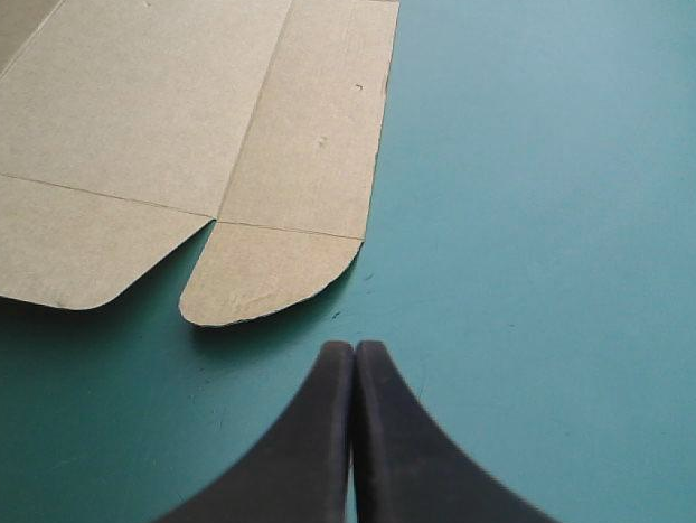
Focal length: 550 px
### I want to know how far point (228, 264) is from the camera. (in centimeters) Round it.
Roughly 34cm from the viewpoint.

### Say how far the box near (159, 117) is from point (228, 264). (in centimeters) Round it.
15cm or so.

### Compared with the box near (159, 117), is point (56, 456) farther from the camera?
No.

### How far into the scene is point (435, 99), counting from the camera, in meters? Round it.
It's roughly 0.44m from the lens.

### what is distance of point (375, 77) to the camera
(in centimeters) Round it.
About 45cm from the camera.

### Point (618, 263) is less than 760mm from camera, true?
Yes.

